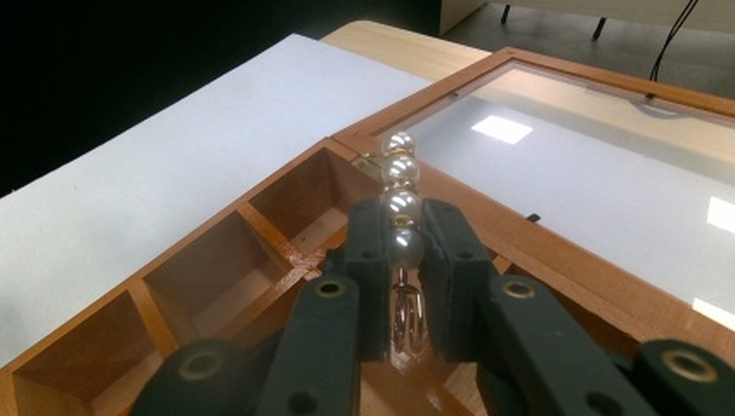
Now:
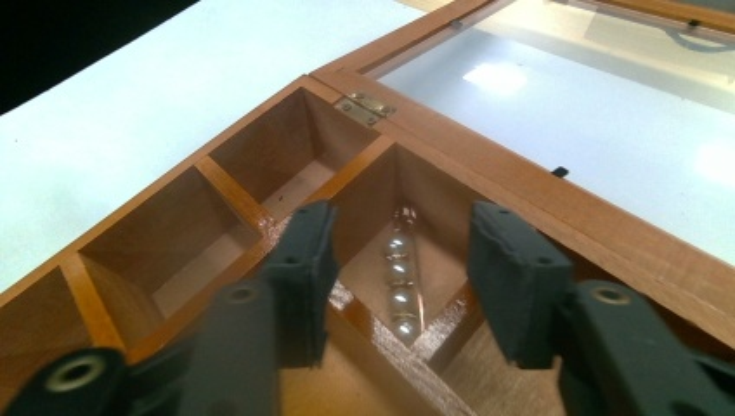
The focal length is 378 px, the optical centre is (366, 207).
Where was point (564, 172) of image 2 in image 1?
[536, 218]
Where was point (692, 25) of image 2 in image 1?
[648, 97]
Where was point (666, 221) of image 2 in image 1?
[632, 260]
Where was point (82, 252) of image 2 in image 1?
[145, 279]
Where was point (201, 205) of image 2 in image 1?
[239, 243]
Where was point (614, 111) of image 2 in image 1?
[588, 167]
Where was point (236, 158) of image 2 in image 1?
[270, 205]
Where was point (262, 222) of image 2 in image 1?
[292, 257]
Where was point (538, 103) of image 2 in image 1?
[524, 159]
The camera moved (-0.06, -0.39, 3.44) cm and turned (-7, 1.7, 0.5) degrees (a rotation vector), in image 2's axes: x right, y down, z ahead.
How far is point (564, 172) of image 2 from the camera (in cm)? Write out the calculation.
Same point in image 1: (536, 218)
Lens distortion: small
With the camera's turn undone = (536, 218) rotated by (7, -1.7, -0.5) degrees = (523, 170)
Shift in x = 523 - 564 = -41 px
Pixels from centre = 523 - 366 = 157 px
Depth = (focal length * move right - pixels from centre * move ahead) / shift = (378 * (-0.06) - 157 * 3.44) / (-41) = (-22.68 - 540.08) / (-41) = -562.76 / (-41) = 13.7 cm
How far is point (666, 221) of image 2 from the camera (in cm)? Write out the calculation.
Same point in image 1: (632, 260)
Lens distortion: small
With the camera's turn undone = (632, 260) rotated by (7, -1.7, -0.5) degrees = (614, 211)
Shift in x = 614 - 666 = -52 px
Pixels from centre = 614 - 366 = 248 px
Depth = (focal length * move right - pixels from centre * move ahead) / shift = (378 * (-0.06) - 248 * 3.44) / (-52) = (-22.68 - 853.12) / (-52) = -875.8 / (-52) = 16.8 cm
